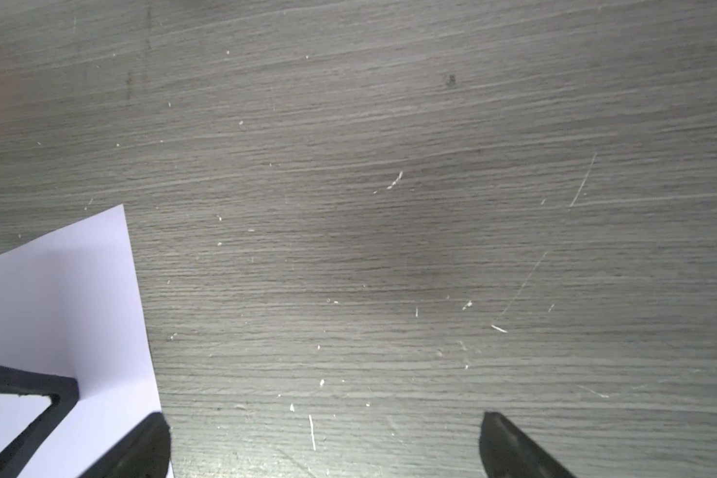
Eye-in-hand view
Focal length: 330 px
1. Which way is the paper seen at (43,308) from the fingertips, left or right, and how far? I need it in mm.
Left: 186 mm.
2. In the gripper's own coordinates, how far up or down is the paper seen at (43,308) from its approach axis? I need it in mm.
Down: 47 mm.
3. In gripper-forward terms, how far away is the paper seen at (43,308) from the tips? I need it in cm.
11.6 cm.
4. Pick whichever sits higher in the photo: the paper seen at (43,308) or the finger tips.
The paper seen at (43,308).
